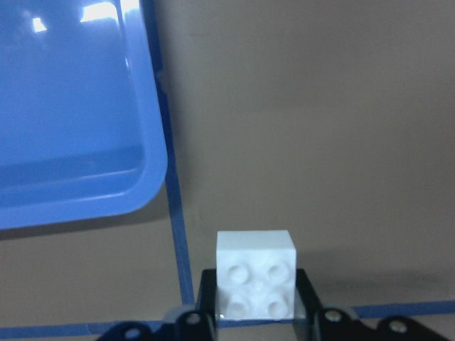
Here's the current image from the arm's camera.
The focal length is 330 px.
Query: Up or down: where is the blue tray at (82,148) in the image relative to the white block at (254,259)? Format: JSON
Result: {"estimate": "up"}
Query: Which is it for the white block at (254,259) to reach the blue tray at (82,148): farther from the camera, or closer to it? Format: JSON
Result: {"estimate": "farther"}
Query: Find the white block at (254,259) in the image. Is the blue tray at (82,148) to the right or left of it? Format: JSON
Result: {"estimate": "left"}
